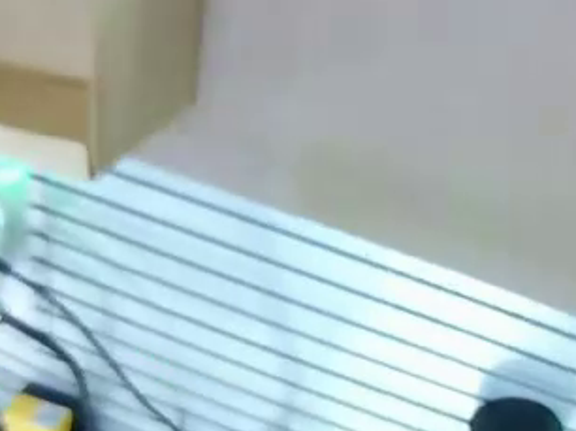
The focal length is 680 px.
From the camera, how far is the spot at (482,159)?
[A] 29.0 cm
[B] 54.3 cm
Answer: [A] 29.0 cm
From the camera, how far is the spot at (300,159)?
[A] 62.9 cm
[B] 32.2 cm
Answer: [B] 32.2 cm
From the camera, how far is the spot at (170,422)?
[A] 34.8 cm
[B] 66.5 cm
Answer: [B] 66.5 cm
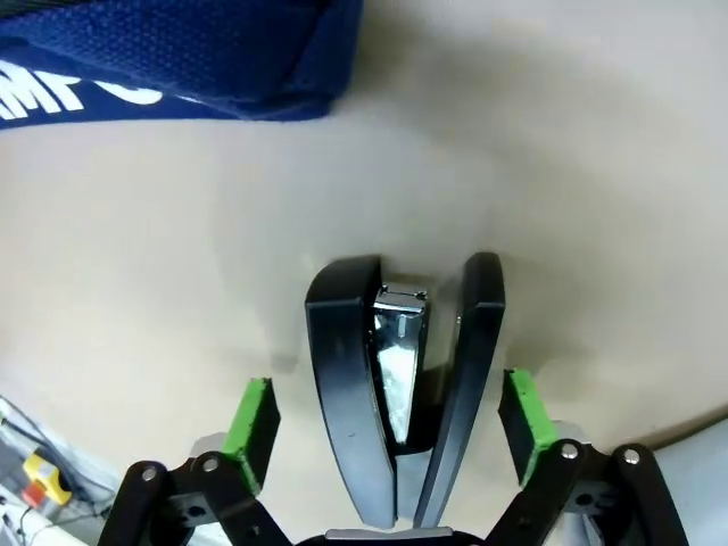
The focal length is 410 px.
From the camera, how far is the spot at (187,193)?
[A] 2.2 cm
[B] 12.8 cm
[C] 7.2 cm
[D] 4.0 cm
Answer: [B] 12.8 cm
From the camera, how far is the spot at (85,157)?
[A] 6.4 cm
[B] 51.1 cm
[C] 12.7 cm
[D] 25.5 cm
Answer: [C] 12.7 cm
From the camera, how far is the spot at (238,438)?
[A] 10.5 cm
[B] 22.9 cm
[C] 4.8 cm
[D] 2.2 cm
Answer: [A] 10.5 cm
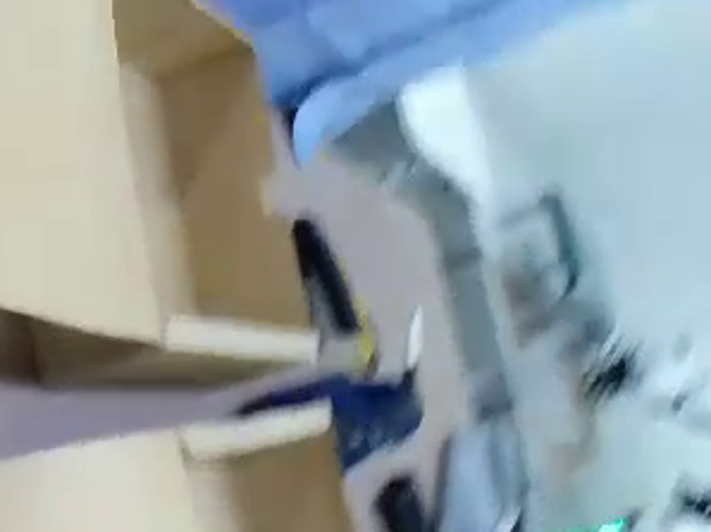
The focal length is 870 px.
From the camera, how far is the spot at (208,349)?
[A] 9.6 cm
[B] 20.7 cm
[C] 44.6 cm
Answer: [C] 44.6 cm
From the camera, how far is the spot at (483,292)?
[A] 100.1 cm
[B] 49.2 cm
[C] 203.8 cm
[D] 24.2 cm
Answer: [C] 203.8 cm
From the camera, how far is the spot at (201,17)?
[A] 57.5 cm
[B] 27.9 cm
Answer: [A] 57.5 cm
